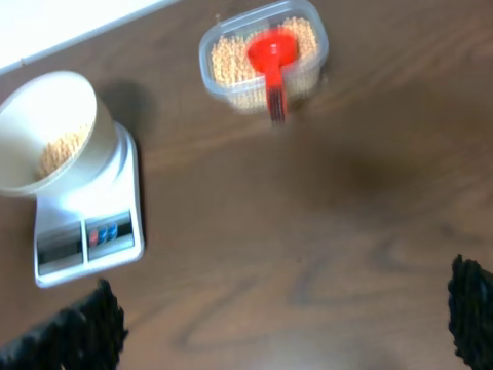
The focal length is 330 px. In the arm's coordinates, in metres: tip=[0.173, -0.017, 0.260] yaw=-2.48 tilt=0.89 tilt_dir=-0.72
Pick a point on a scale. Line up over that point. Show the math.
Scale: at (87, 222)
Going straight down, the gripper lands at: (332, 331)
Offset right in the picture ≈ -0.303 m
Offset up in the picture ≈ 0.127 m
Picture right, in the arm's axes = (cos(yaw), sin(yaw)) = (cos(-2.48), sin(-2.48)) = (-0.789, -0.614)
Picture up, in the arm's axes = (-sin(yaw), cos(yaw)) = (0.614, -0.789)
Move = offset right × picture right + offset up × picture up = -0.303 × (-0.789, -0.614) + 0.127 × (0.614, -0.789) = (0.317, 0.086) m
New position = tip + move = (0.173, -0.017) + (0.317, 0.086) = (0.490, 0.069) m
Distance to move = √(0.317² + 0.086²) = 0.328 m
Already lined up (within 0.02 m)? 0.328 ≥ 0.02, so no
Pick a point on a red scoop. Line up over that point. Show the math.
Red scoop: at (272, 47)
Going straight down, the gripper lands at: (332, 331)
Offset right in the picture ≈ -0.049 m
Offset up in the picture ≈ 0.322 m
Picture right, in the arm's axes = (cos(yaw), sin(yaw)) = (cos(-2.48), sin(-2.48)) = (-0.789, -0.614)
Picture up, in the arm's axes = (-sin(yaw), cos(yaw)) = (0.614, -0.789)
Move = offset right × picture right + offset up × picture up = -0.049 × (-0.789, -0.614) + 0.322 × (0.614, -0.789) = (0.236, -0.224) m
New position = tip + move = (0.173, -0.017) + (0.236, -0.224) = (0.409, -0.241) m
Distance to move = √(0.236² + (-0.224)²) = 0.325 m
Already lined up (within 0.02 m)? 0.325 ≥ 0.02, so no
